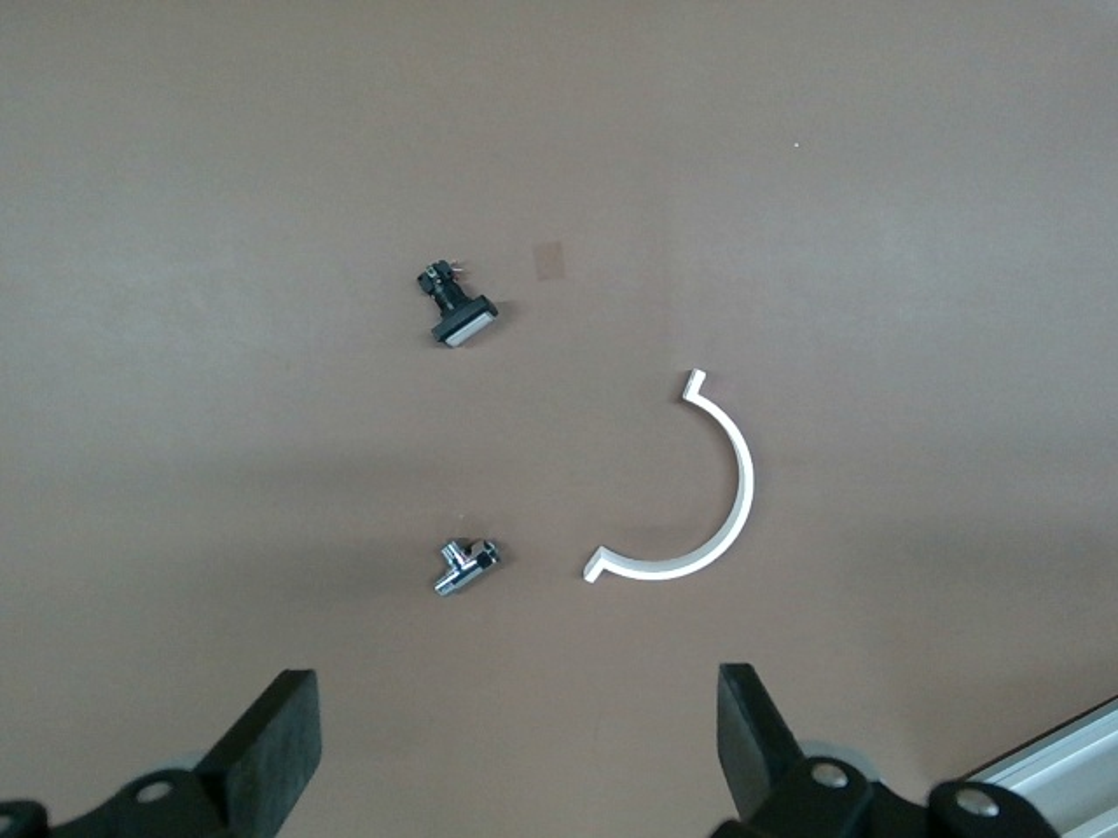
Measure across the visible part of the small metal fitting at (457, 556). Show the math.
Physical span ≈ 3.6 cm
Edge pixels: (448, 543), (473, 579)
Span in the image = √((473 − 448)² + (579 − 543)²) = 44 px
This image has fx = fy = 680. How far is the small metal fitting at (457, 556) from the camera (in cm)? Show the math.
Depth = focal length × physical span ÷ span in the image = 680 × 3.6 ÷ 44 = 55.6 cm
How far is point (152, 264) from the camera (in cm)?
55.8
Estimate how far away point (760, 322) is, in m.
0.543
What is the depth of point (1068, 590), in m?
0.556
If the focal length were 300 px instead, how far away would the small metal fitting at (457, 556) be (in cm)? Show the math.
Depth = focal length × physical span ÷ span in the image = 300 × 3.6 ÷ 44 = 24.5 cm
